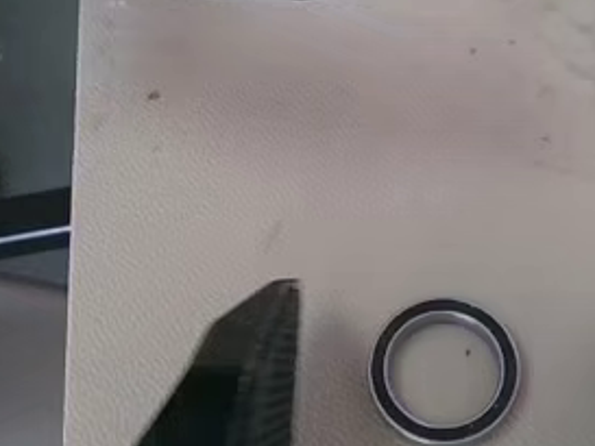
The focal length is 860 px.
The spot at (537, 138) — depth, in metres? A rough figure will do. Answer: 0.13 meters
Would you say the spot at (234, 407) is behind the spot at (216, 166), depth-wise, from the camera's view? Write 1 for yes and 0 for no. Answer: 0
Using depth, how far is the spot at (238, 331) from the spot at (101, 3), in metres? A rough figure will do. Answer: 0.09 meters
Say how far the spot at (201, 142) is from the spot at (537, 138). (in metres) A rough figure will do. Answer: 0.05 meters
Check which of the spot at (101, 3) and the spot at (238, 331) is farther from the camera. Answer: the spot at (101, 3)
